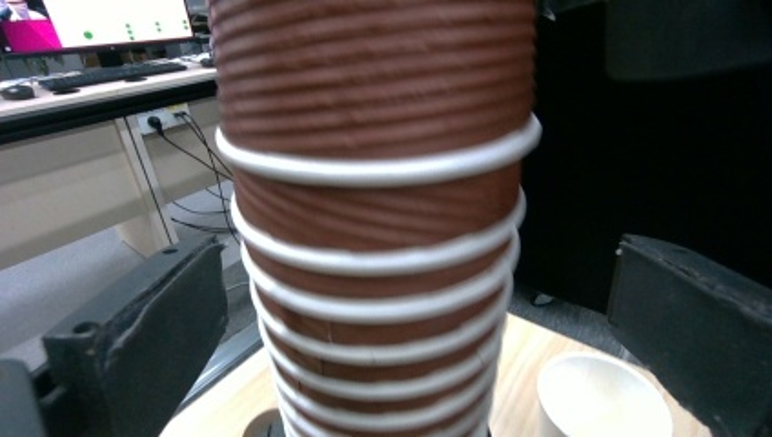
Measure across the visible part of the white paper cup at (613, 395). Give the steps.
True span: about 7.4 cm
Edges: (538, 395), (660, 395)
Apparent span = 660 - 538 = 122 px
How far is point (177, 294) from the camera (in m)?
0.072
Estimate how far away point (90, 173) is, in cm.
120.1
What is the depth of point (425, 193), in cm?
8.3
